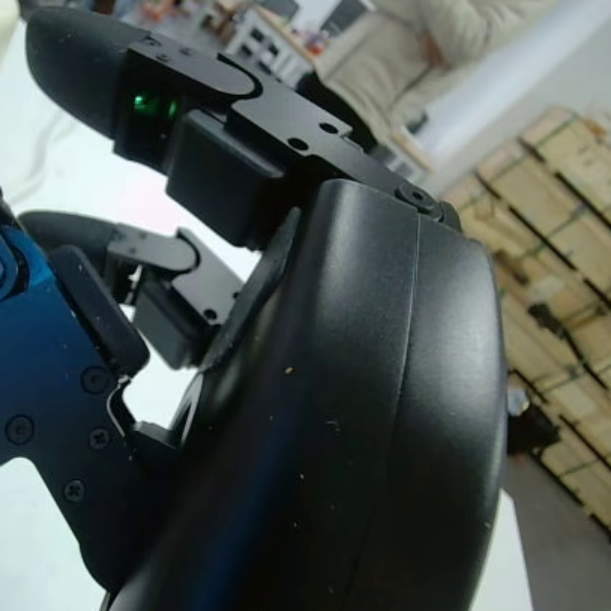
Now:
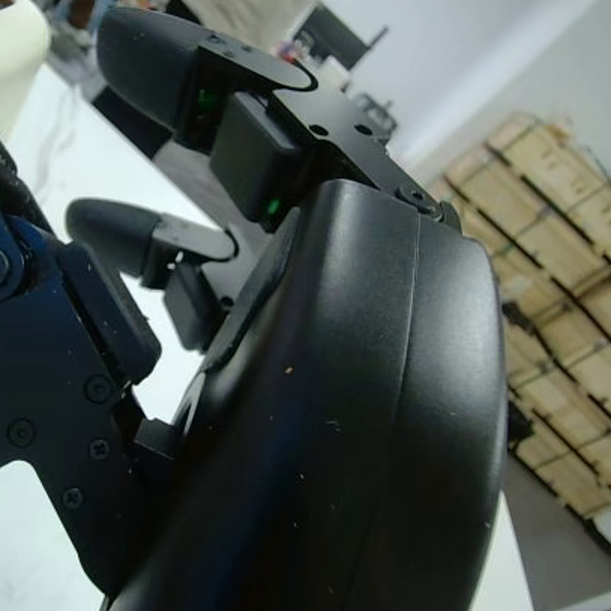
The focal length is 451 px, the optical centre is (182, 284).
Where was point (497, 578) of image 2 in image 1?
[500, 587]
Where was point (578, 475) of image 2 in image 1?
[605, 484]
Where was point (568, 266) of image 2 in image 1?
[602, 268]
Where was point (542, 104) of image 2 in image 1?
[580, 98]
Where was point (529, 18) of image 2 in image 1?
[568, 8]
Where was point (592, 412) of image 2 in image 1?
out of view
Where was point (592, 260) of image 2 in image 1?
out of view
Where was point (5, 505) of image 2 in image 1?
out of view
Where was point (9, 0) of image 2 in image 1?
out of view
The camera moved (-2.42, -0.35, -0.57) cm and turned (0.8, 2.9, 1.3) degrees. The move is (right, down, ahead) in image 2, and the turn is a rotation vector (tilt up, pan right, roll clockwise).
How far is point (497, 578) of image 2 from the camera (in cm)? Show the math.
Same point in image 1: (500, 587)
Lens distortion: too large to triangulate
Depth by eye: about 45.3 cm
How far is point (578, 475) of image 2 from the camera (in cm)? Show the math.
Same point in image 1: (605, 484)
Lens distortion: too large to triangulate
Depth by eye: about 194.6 cm
